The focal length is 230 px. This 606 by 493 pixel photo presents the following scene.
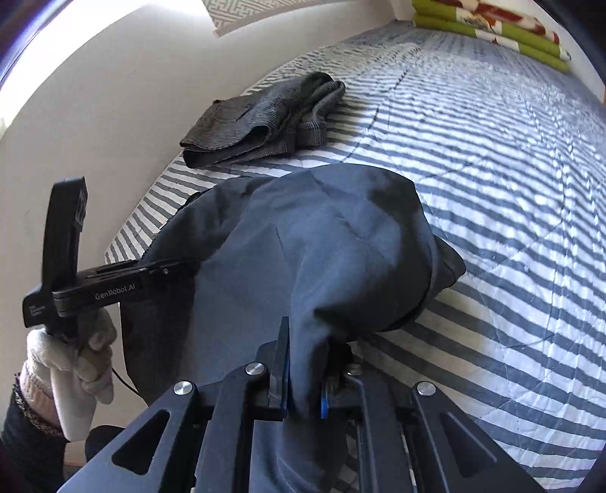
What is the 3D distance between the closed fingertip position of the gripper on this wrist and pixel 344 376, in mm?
56

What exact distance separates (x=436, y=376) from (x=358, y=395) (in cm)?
10.2

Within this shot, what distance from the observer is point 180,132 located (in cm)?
49.0

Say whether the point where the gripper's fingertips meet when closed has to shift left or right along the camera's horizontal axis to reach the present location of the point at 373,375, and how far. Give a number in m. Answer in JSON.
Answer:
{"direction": "right", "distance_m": 0.022}

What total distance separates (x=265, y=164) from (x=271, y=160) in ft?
0.04

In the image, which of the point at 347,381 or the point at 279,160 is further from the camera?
the point at 279,160

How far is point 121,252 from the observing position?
15.02 inches

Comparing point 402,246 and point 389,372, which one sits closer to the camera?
point 402,246

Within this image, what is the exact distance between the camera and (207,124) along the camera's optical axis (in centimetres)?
33.5

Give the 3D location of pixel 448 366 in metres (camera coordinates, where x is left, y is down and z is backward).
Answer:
(-0.098, 0.069, -0.130)

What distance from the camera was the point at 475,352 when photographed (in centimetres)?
12.6

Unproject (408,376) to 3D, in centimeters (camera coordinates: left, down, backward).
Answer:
(-7.0, 7.6, -13.9)

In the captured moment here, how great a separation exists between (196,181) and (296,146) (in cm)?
20.2

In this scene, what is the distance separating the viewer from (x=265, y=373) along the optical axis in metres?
0.07

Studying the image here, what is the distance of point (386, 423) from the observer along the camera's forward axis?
0.05 m

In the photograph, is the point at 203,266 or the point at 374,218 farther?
the point at 203,266

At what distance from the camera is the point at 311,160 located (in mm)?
287

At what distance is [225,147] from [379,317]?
314 millimetres

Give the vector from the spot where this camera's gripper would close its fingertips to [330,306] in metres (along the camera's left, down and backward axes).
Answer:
(-0.008, -0.022, 0.048)

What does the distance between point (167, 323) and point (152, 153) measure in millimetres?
495

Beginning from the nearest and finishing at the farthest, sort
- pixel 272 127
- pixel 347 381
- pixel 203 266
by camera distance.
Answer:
pixel 347 381 → pixel 203 266 → pixel 272 127

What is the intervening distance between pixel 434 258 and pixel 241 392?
10.0 cm

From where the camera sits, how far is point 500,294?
0.13 m

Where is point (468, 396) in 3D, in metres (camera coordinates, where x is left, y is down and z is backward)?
(-0.112, 0.090, -0.116)

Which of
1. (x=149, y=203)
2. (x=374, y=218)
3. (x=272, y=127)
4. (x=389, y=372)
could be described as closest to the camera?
(x=374, y=218)

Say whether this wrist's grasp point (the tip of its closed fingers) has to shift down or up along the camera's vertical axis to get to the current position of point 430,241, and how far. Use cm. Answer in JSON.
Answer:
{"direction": "up", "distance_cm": 4.8}

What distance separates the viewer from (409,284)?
94 millimetres
